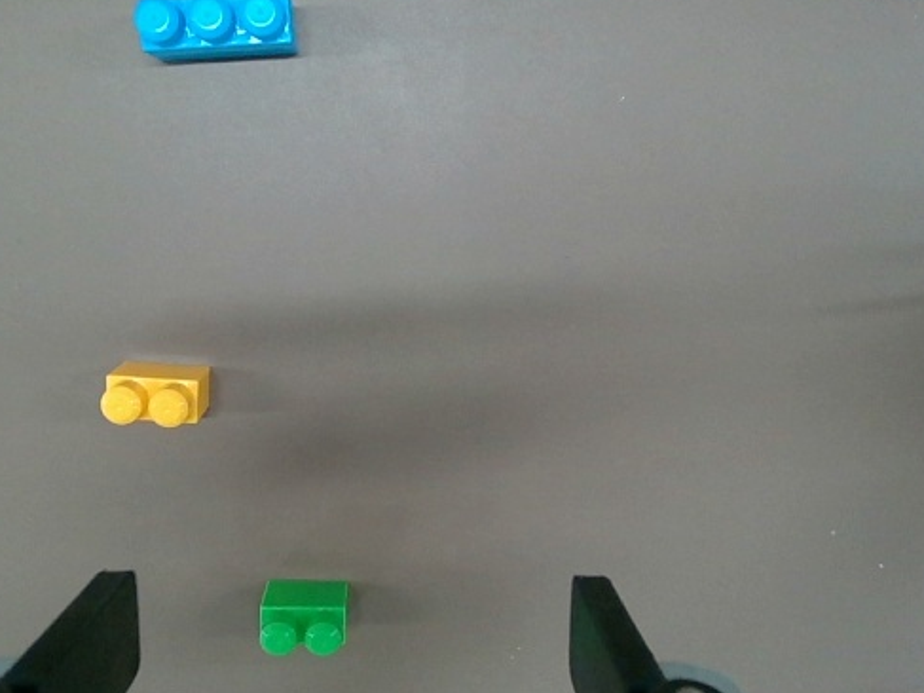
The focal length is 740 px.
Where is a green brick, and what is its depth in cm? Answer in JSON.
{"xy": [298, 610], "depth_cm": 53.6}
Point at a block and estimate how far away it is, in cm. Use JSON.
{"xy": [211, 25], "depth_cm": 44.6}
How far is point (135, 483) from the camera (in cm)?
55.1
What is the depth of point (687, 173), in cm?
52.4
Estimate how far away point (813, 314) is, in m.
0.55
